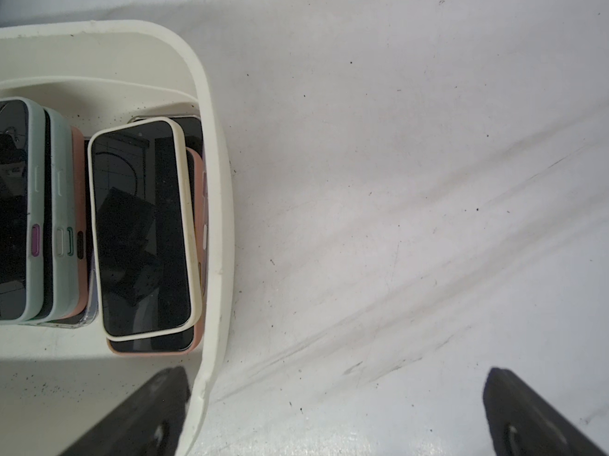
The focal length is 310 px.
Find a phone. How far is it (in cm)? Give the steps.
Location: (142, 207)
Endpoints: (130, 123), (154, 336)
Span in pixels = sqrt((154 - 130)^2 + (336 - 123)^2) = 214 px
Physical span ≈ 15.0 cm
Depth = focal length * physical span / span in pixels = 310 * 15.0 / 214 = 21.7 cm
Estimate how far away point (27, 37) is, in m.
0.217
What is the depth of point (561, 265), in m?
0.240
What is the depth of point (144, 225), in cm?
23.3
